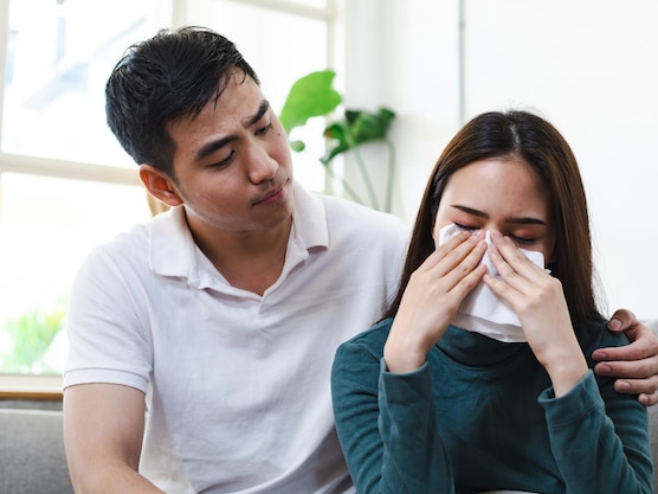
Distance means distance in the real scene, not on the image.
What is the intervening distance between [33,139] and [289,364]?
2.22 m

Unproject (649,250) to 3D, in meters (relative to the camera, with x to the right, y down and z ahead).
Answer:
(0.93, 0.01, 2.78)

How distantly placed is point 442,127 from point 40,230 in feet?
5.10

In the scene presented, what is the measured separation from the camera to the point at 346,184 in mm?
4039

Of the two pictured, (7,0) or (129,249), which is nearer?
(129,249)

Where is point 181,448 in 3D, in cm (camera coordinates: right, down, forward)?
(-26, 35, 167)

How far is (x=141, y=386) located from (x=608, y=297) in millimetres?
1783

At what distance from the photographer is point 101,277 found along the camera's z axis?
1706 mm

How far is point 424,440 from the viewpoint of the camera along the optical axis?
1268mm

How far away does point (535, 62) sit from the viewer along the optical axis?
128 inches

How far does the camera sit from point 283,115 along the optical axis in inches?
143

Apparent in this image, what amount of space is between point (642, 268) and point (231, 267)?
1535 mm

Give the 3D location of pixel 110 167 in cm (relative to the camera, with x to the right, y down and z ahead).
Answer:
(-81, -30, 358)

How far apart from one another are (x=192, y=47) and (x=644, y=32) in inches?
64.6

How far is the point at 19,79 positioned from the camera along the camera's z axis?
11.6 feet

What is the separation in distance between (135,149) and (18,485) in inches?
30.9

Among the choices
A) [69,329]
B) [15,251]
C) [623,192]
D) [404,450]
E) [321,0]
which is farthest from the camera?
[321,0]

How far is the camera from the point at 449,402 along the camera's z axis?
1.43 metres

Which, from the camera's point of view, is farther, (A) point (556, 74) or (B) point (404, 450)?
(A) point (556, 74)

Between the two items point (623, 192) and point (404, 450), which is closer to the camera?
point (404, 450)

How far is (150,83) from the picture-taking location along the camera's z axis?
1.69m

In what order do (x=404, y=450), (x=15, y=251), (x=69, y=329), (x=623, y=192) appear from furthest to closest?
1. (x=15, y=251)
2. (x=623, y=192)
3. (x=69, y=329)
4. (x=404, y=450)

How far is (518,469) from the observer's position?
1372mm
